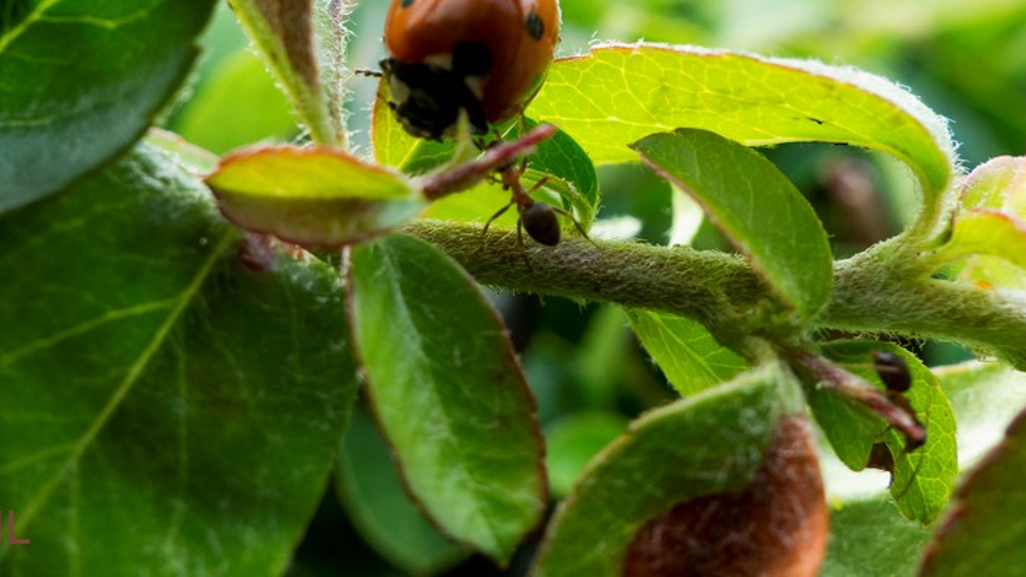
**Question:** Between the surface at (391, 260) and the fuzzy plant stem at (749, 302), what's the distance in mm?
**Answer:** 11 mm.

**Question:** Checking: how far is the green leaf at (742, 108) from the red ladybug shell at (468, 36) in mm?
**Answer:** 13 mm.

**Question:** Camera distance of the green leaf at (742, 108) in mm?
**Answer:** 56 mm.

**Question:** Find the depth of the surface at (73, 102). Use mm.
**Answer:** 50 mm.

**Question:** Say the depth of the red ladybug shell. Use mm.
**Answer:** 65 mm.

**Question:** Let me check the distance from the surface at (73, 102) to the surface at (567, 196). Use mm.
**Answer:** 17 mm.

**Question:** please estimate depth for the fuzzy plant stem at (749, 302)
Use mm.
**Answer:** 56 mm.

